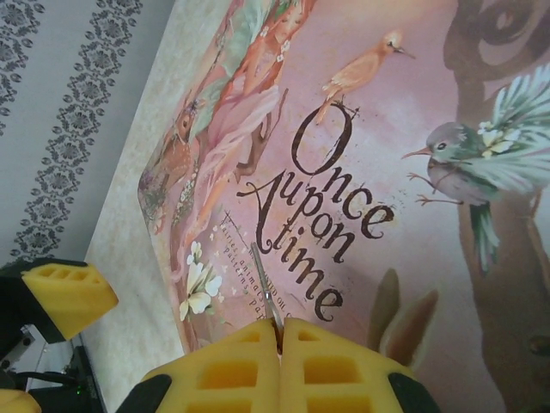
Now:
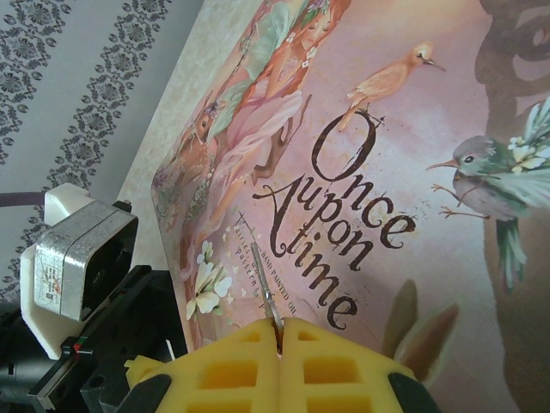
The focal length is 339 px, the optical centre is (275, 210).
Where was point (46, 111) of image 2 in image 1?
[29, 113]
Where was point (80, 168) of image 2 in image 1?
[67, 168]
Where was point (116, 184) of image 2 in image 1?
[105, 181]
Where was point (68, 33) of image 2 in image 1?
[44, 33]
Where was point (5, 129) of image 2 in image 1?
out of view
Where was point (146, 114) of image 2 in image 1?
[129, 109]
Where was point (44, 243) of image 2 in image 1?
moved
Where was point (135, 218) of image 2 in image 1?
moved
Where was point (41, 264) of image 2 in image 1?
moved
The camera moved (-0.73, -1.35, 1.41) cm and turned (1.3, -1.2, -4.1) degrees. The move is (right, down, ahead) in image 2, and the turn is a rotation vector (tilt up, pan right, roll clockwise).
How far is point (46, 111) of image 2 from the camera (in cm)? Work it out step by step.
Match in image 1: (29, 113)
Lens distortion: small
Corrected for the turn = (29, 113) rotated by (-1.3, 1.2, 4.1) degrees = (48, 106)
Shift in y = 106 - 111 = -5 px, too small to triangulate
Depth ≈ 57.4 cm
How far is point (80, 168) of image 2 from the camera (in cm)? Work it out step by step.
Match in image 1: (67, 168)
Lens distortion: small
Corrected for the turn = (67, 168) rotated by (-1.3, 1.2, 4.1) degrees = (80, 162)
Shift in y = 162 - 168 = -6 px, too small to triangulate
Depth ≈ 62.5 cm
